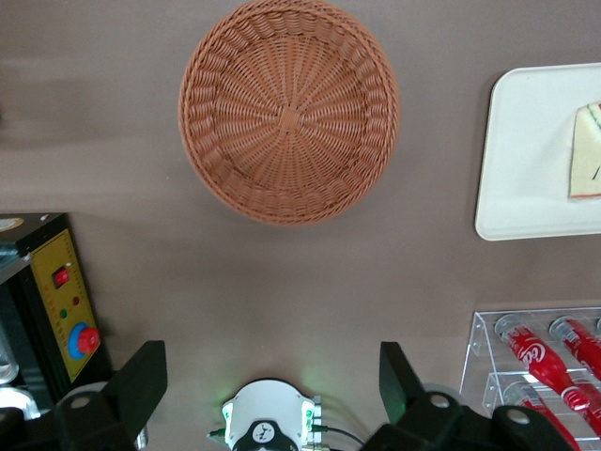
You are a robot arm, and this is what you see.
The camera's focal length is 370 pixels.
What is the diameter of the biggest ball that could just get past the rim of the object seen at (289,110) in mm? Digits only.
273
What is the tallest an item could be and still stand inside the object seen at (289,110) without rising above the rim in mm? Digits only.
47
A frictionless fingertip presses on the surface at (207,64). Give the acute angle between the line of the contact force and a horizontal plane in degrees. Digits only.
29
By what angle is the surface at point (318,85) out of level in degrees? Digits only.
1
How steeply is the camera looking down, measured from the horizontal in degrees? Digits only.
68
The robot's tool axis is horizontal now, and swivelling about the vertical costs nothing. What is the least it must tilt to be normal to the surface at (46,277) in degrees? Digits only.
1
